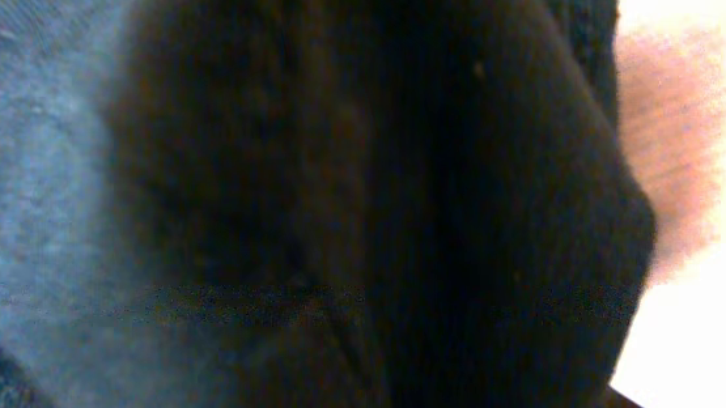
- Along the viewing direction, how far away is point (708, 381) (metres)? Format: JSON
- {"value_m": 0.104}
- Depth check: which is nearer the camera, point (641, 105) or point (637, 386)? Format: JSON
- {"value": "point (641, 105)"}
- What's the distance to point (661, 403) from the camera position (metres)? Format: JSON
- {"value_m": 0.110}
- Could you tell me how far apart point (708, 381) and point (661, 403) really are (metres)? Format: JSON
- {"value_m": 0.013}
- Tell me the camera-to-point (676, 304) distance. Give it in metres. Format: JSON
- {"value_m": 0.100}
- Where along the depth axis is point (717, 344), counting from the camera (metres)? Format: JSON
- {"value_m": 0.101}
